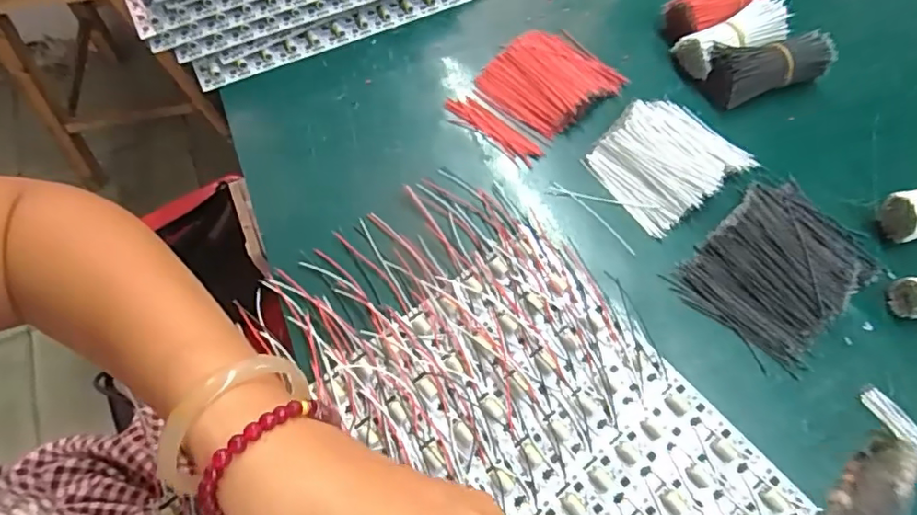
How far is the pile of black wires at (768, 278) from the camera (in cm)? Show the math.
Opposite edges: (717, 224), (829, 323)
Real size ≈ 10.3 cm
Size in pixels = √((829 - 717)² + (323 - 224)²) = 149 px
Focal length ≈ 560 px
Depth = focal length × real size / size in pixels = 560 × 10.3 / 149 = 38.7 cm
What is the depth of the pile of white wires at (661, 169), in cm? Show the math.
Opposite edges: (626, 106), (711, 197)
Real size ≈ 9.5 cm
Size in pixels = √((711 - 626)² + (197 - 106)²) = 125 px
Depth = focal length × real size / size in pixels = 560 × 9.5 / 125 = 42.6 cm
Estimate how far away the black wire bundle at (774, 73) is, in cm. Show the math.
Opposite edges: (696, 86), (832, 39)
Real size ≈ 11.8 cm
Size in pixels = √((832 - 696)² + (86 - 39)²) = 144 px
Depth = focal length × real size / size in pixels = 560 × 11.8 / 144 = 45.9 cm
